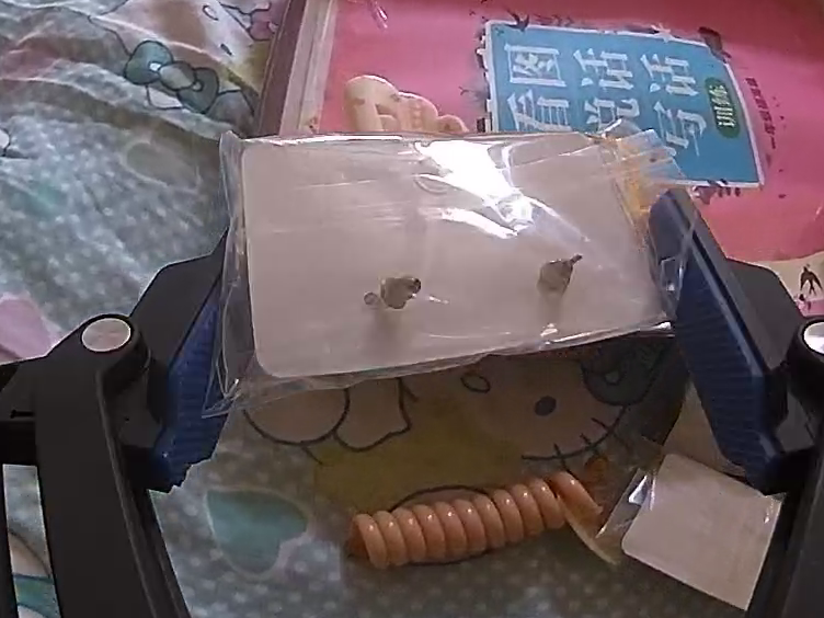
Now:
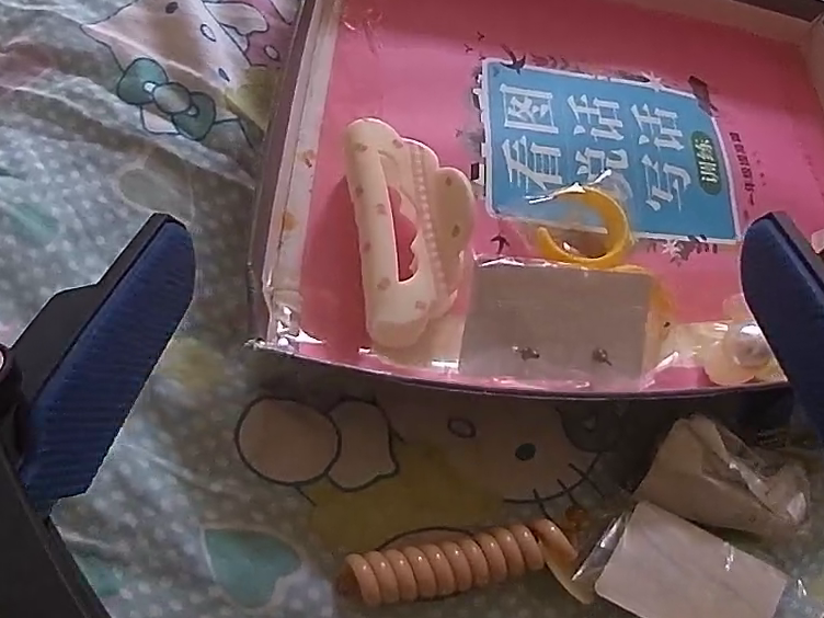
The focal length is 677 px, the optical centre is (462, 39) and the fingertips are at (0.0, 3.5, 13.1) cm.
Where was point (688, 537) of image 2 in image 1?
[722, 489]
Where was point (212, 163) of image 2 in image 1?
[215, 133]
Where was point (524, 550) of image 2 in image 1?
[542, 507]
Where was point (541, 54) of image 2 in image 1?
[546, 13]
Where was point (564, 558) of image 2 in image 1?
[586, 514]
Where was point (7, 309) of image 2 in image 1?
[15, 279]
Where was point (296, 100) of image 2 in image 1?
[296, 66]
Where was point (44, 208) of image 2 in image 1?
[54, 184]
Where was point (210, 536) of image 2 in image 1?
[213, 498]
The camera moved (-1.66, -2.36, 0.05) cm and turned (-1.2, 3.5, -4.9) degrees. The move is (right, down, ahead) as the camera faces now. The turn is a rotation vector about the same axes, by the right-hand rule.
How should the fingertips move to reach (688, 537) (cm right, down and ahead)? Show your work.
In image 1: (722, 489)
Lens distortion: too large to triangulate
Depth: about 16.8 cm
Right of the camera: about 7.4 cm
Down from the camera: about 16.3 cm
Offset = (right, down, depth) - fingertips = (7.4, 16.3, 16.8) - (0.0, 3.5, 13.1) = (7.4, 12.8, 3.7) cm
Would the fingertips close on that exact spot? no
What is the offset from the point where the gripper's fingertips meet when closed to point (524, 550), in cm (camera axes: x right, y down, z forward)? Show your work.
In image 1: (542, 507)
Lens distortion: too large to triangulate
Depth: about 15.6 cm
Right of the camera: about 1.8 cm
Down from the camera: about 15.0 cm
Offset = (right, down, depth) - fingertips = (1.8, 15.0, 15.6) - (0.0, 3.5, 13.1) = (1.8, 11.5, 2.5) cm
Would the fingertips close on that exact spot? no
